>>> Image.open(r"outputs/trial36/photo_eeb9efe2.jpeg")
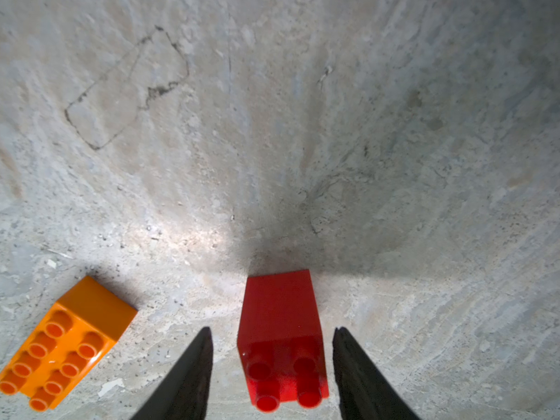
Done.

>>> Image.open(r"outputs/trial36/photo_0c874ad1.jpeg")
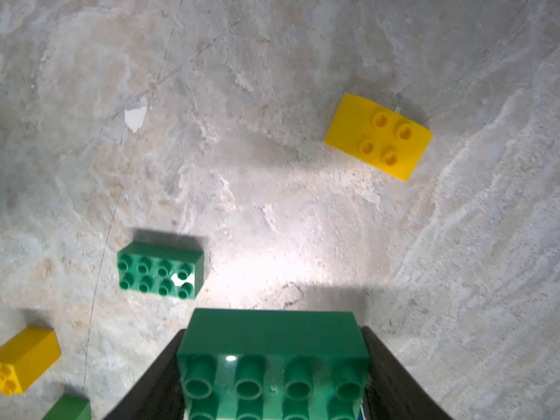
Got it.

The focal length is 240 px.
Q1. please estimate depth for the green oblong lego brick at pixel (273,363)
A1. 3.0 inches

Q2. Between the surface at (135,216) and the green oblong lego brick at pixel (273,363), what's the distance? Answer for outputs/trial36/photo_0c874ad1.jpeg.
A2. 6.7 inches

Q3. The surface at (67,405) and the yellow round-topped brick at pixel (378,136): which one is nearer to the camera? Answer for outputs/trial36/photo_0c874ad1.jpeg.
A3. The yellow round-topped brick at pixel (378,136)

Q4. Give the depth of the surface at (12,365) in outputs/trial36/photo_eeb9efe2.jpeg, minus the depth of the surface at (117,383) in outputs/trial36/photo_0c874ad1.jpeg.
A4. -5.5 inches

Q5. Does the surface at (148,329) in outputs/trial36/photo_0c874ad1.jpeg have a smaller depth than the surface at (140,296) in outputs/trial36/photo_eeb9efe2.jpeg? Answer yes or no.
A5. No

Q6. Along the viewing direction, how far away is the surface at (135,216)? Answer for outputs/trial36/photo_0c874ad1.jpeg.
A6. 7.6 inches

